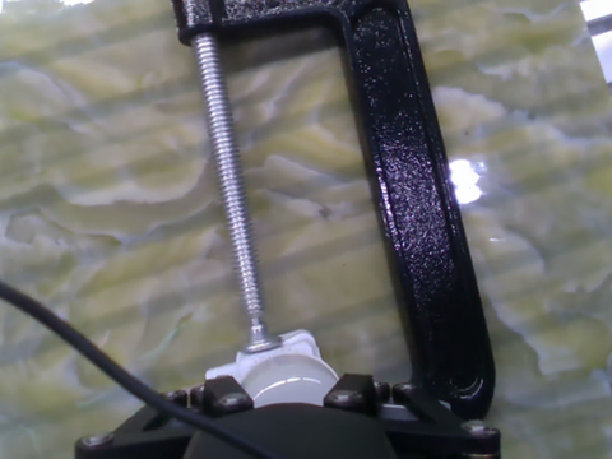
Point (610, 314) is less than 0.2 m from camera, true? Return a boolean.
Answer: false
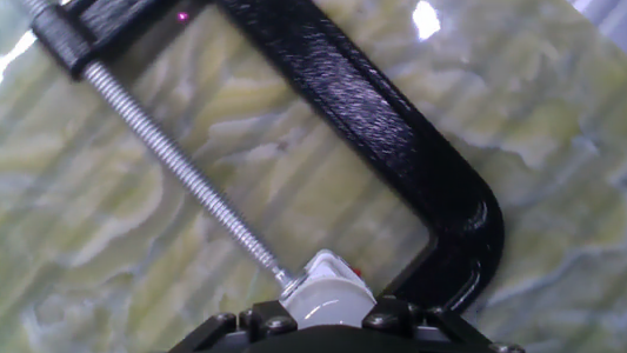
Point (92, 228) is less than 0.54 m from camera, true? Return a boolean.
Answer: true
